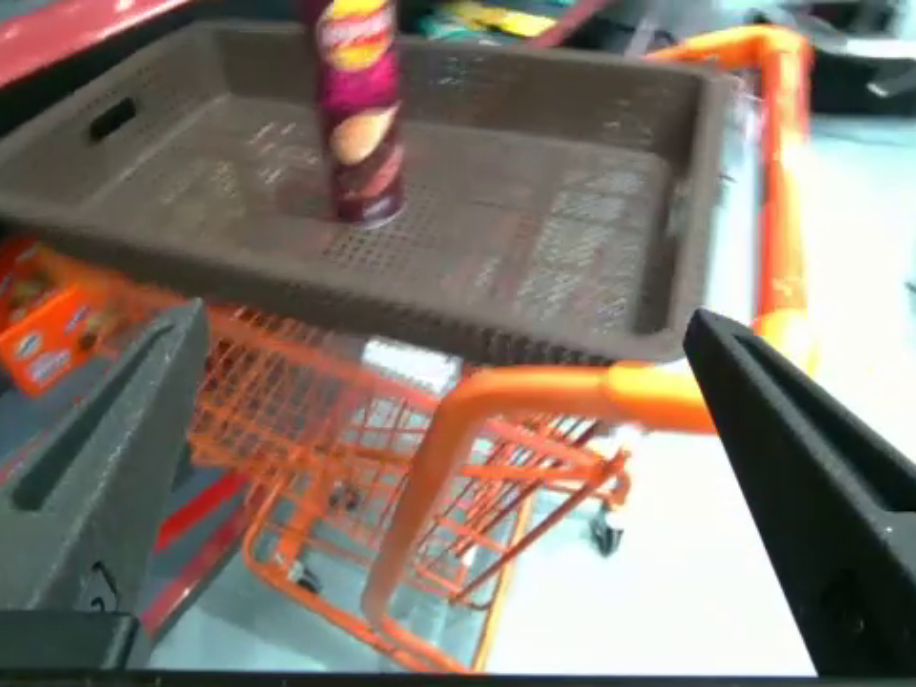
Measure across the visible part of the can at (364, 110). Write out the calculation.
Real size ≈ 6.0 cm
Edge pixels: (320, 113), (400, 109)
Size in pixels = √((400 - 320)² + (113 - 109)²) = 80 px
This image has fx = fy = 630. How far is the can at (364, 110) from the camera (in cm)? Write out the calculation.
Depth = focal length × real size / size in pixels = 630 × 6.0 / 80 = 47.2 cm
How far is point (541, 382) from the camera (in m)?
0.315
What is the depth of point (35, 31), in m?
0.552
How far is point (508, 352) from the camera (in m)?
0.348
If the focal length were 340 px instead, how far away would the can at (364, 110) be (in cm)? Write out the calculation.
Depth = focal length × real size / size in pixels = 340 × 6.0 / 80 = 25.5 cm
